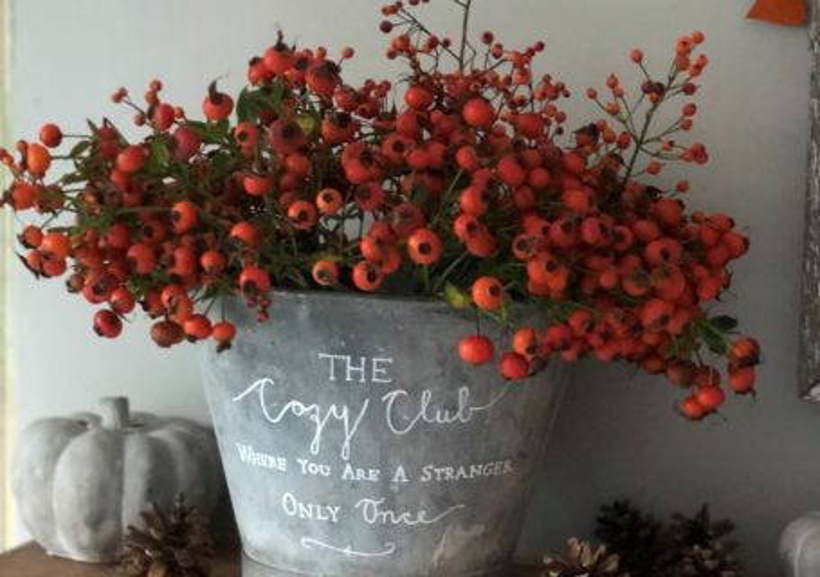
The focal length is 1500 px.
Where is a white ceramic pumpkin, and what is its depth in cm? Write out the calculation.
Pixel: (109, 476)
Endpoints: (17, 500), (215, 449)
Size in the image = √((215 - 17)² + (500 - 449)²) = 204 px
Physical size ≈ 11.8 cm
Distance = focal length × physical size / size in the image = 1500 × 11.8 / 204 = 86.8 cm
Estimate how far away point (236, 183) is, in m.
0.731
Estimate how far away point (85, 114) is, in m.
0.971
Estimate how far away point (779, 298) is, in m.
0.852
